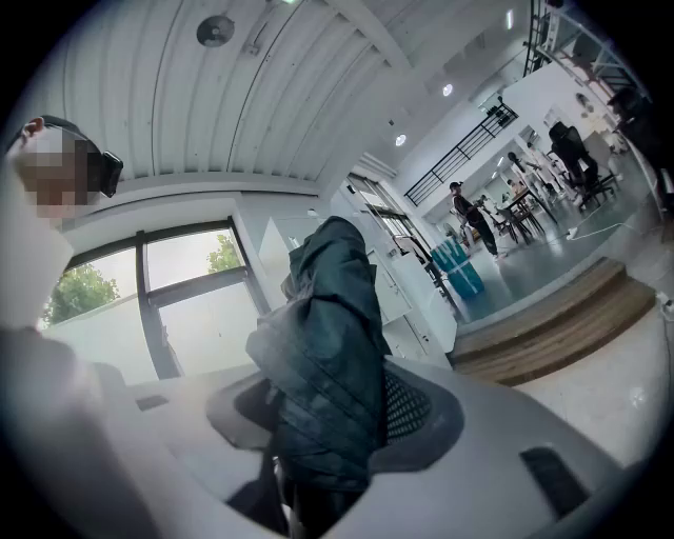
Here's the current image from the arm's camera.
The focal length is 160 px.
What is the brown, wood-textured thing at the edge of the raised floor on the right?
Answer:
A step.
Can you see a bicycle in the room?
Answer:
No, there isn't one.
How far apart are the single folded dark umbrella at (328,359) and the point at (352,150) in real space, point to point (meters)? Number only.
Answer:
2.26
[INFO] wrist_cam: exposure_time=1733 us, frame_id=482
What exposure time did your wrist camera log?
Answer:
The logged exposure time was 1733 us.
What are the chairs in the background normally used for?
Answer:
They are normally used for sitting on.
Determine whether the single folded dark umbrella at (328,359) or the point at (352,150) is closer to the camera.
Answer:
single folded dark umbrella at (328,359)
